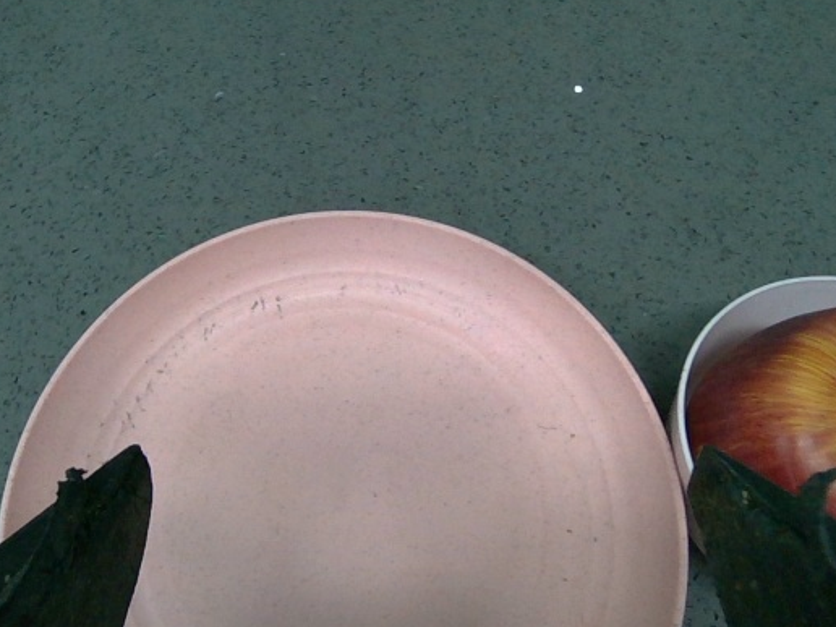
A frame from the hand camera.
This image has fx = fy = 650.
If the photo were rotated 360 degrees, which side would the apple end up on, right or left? right
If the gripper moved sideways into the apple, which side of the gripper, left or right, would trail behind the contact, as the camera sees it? left
